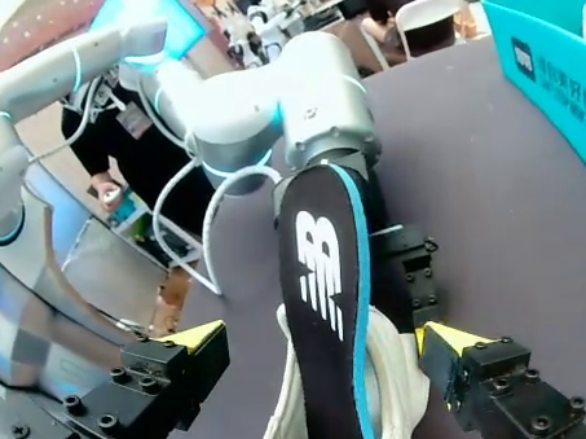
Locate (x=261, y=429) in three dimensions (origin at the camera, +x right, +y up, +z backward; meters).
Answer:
(-0.041, -0.221, -0.226)

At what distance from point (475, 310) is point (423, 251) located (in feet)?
0.245

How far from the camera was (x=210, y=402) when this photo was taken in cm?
29.1

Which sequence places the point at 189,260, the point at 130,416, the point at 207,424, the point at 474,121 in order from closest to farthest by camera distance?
1. the point at 130,416
2. the point at 207,424
3. the point at 474,121
4. the point at 189,260

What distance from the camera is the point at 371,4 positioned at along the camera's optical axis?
115.1 centimetres

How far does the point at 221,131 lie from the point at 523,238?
321 millimetres

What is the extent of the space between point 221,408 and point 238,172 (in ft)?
0.948

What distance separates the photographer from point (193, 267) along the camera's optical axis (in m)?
2.227

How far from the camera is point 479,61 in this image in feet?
1.230

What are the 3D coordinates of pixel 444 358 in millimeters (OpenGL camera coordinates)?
(54, -51, -79)

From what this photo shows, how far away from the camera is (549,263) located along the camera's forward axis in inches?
5.93

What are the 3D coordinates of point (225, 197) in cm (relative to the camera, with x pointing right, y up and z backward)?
(-16.2, 5.3, -64.2)

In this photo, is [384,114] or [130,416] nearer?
[130,416]

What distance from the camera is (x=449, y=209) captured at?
254 millimetres

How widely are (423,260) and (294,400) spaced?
0.445 ft

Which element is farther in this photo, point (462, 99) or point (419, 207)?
point (462, 99)

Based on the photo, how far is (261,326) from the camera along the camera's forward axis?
319mm

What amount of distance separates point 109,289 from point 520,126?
8.582ft

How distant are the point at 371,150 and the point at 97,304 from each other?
7.864 ft

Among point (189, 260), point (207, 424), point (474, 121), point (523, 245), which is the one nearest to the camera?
point (523, 245)

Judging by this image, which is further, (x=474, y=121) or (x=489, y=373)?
(x=474, y=121)

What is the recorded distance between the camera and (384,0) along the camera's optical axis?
1063mm

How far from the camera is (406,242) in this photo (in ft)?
0.613
